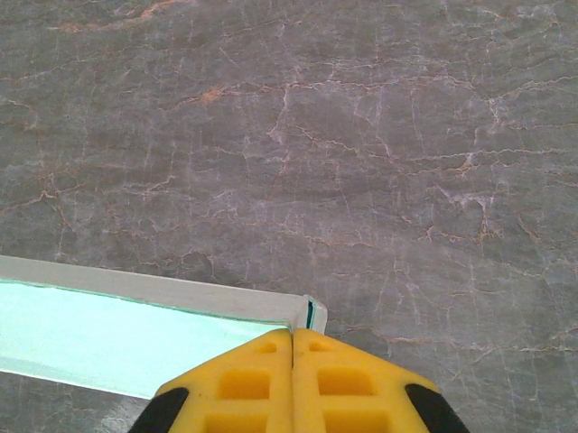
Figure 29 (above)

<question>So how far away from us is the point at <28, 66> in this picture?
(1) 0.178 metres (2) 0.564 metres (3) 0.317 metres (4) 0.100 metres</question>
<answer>3</answer>
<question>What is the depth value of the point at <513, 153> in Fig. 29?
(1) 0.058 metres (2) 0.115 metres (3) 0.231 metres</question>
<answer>3</answer>
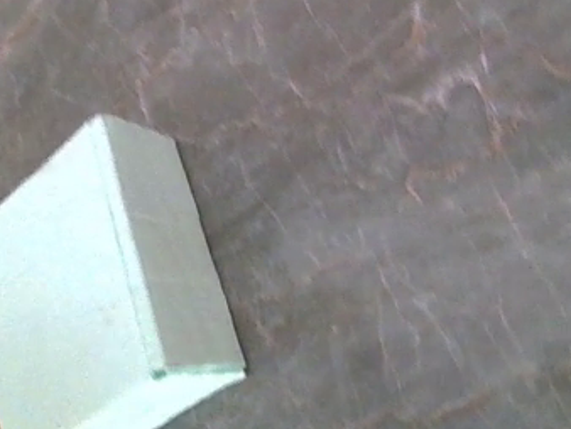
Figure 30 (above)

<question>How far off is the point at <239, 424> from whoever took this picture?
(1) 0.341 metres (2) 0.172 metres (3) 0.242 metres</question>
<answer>3</answer>
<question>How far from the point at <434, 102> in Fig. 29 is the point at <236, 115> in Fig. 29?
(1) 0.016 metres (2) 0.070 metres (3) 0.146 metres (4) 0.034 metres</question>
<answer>3</answer>
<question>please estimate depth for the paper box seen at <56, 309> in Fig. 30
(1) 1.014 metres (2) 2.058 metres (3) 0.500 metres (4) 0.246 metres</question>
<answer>4</answer>
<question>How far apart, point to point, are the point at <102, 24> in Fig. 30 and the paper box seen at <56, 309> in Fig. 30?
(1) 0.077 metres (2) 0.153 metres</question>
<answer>2</answer>
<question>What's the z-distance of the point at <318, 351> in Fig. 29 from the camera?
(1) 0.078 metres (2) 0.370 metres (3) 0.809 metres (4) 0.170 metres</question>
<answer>1</answer>
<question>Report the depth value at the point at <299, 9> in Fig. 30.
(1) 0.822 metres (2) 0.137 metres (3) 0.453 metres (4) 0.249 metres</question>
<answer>4</answer>
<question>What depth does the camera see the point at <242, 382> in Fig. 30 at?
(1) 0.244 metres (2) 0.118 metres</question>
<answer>1</answer>
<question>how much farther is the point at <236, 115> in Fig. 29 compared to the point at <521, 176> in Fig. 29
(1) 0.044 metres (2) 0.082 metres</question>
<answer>1</answer>
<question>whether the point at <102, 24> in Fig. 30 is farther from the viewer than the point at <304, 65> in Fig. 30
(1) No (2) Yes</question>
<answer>2</answer>
